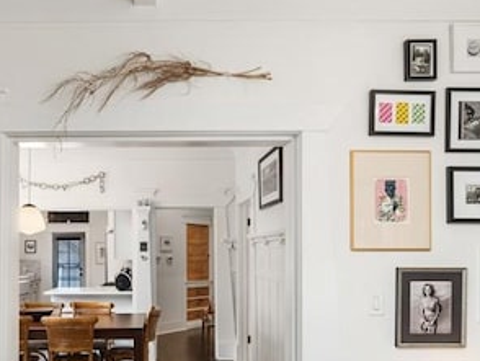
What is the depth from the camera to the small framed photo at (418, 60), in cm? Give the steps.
Edge pixels: (420, 39), (420, 81)
Physical span across the line of sight ≈ 21.2 cm
Span in the image = 81 − 39 = 42 px
Focal length ≈ 490 px
Depth = focal length × physical span / span in the image = 490 × 21.2 / 42 = 247.3 cm
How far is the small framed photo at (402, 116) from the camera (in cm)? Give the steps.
Edge pixels: (368, 113), (434, 113)
Physical span across the line of sight ≈ 33.1 cm
Span in the image = 434 − 368 = 66 px
Depth = focal length × physical span / span in the image = 490 × 33.1 / 66 = 245.7 cm
